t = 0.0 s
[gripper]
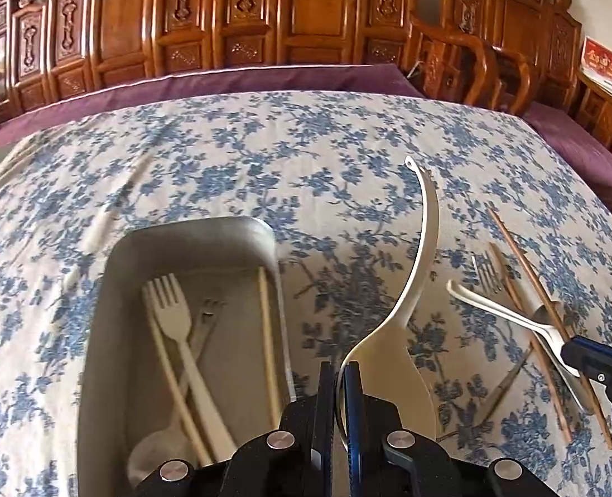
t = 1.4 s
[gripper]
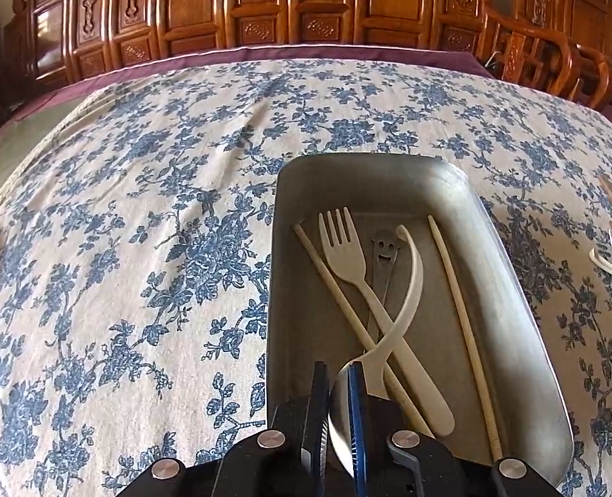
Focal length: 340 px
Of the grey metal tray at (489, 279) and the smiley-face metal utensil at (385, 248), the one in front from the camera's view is the grey metal tray.
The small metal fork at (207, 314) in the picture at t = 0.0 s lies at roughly 25 cm from the camera.
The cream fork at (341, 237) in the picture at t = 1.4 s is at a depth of 22 cm.
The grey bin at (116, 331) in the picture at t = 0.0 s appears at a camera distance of 21 cm.
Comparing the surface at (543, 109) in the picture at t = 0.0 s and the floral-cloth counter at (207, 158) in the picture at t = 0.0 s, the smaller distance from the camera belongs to the floral-cloth counter at (207, 158) in the picture at t = 0.0 s.
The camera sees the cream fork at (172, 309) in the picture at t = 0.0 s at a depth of 24 cm.
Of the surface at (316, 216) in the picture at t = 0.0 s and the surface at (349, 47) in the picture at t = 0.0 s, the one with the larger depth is the surface at (349, 47) in the picture at t = 0.0 s.
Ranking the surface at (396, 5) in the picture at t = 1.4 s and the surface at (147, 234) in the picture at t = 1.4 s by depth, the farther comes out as the surface at (396, 5) in the picture at t = 1.4 s.
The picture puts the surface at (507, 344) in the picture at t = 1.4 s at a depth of 15 cm.
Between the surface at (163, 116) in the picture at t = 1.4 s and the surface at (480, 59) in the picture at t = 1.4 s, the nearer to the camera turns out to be the surface at (163, 116) in the picture at t = 1.4 s.
